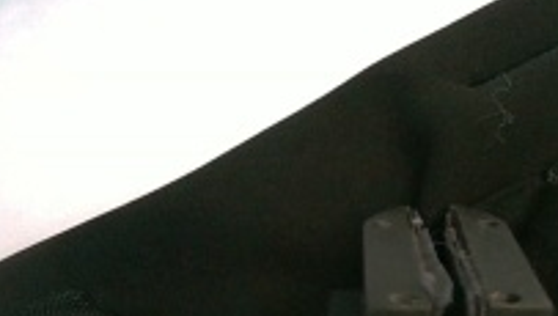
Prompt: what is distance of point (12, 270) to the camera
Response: roughly 11.2 centimetres

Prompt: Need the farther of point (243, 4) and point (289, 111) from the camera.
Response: point (243, 4)

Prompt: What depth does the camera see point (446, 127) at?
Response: roughly 11.0 centimetres

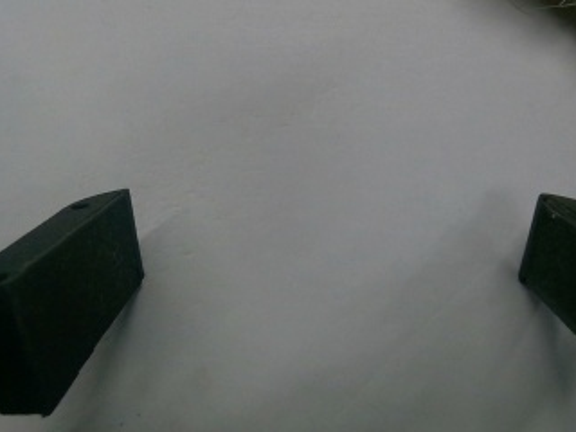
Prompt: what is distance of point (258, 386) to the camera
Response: roughly 8.7 centimetres

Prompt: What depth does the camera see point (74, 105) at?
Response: roughly 12.0 centimetres

